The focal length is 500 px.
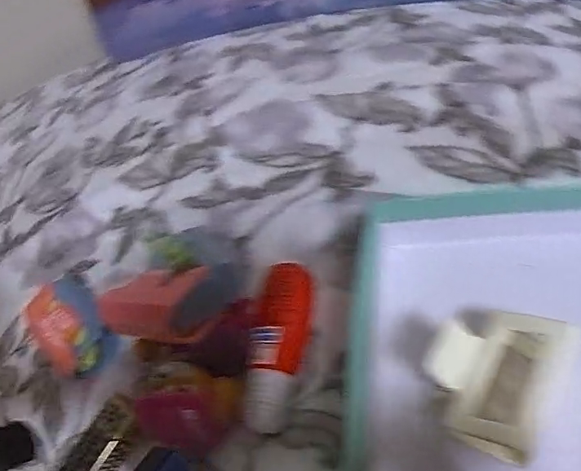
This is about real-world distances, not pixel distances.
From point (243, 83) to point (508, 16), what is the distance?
0.21 metres

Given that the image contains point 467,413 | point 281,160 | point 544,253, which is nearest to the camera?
point 467,413

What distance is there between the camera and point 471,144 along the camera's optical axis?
267mm

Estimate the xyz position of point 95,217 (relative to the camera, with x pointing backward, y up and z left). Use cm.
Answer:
(-33.2, 1.6, 13.6)

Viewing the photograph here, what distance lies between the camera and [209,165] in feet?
1.07

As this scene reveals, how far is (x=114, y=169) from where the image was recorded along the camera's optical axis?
36.7 cm

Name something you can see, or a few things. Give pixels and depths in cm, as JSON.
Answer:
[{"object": "orange-and-white tube", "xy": [278, 345], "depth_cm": 20.6}]

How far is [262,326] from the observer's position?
214mm

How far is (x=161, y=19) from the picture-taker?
457 mm

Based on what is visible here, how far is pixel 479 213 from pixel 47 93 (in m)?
0.52

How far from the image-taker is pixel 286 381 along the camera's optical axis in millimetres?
201

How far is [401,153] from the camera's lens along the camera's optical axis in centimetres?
27.9

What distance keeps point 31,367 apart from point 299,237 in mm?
184

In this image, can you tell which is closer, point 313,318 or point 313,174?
point 313,318

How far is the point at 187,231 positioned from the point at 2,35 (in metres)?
0.48

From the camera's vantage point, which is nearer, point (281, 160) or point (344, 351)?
point (344, 351)

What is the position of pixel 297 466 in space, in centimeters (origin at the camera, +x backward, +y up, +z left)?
(-18.9, -9.3, 0.0)

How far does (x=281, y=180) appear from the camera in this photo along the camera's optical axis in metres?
0.29
